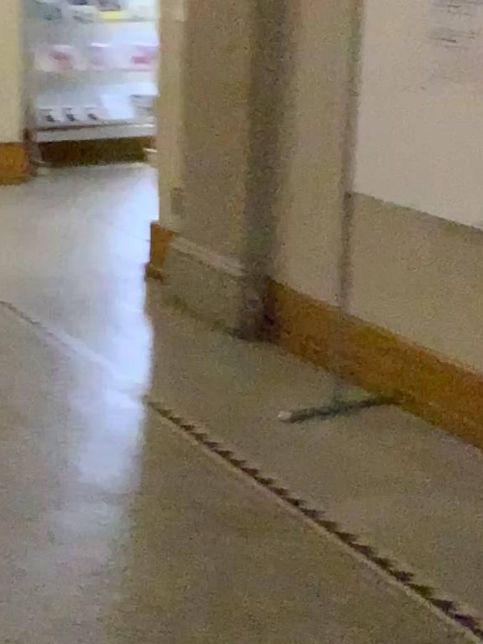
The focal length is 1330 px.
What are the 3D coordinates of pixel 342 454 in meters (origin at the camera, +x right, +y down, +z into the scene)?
(0.30, 0.40, 4.02)

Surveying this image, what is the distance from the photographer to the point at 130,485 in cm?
372

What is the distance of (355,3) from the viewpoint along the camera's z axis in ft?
13.7

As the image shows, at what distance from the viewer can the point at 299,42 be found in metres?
4.74

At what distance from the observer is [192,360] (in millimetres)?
4775

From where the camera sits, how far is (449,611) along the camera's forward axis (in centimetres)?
312

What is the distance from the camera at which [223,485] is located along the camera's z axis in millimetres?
3755

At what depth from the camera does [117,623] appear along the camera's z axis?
2.99 meters

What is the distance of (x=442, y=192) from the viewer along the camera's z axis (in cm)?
369

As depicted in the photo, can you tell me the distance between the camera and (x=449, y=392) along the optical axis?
164 inches
